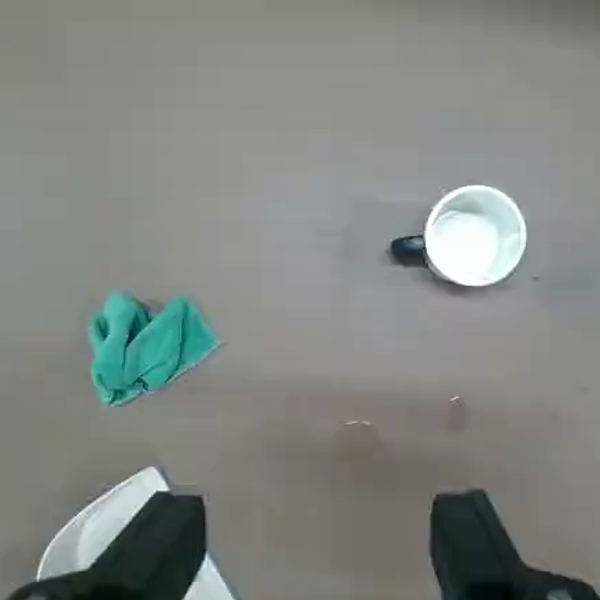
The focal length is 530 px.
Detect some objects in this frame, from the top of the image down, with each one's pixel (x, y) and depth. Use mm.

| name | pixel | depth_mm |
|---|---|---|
| white mug | [477, 235] | 573 |
| green cloth | [135, 352] | 565 |

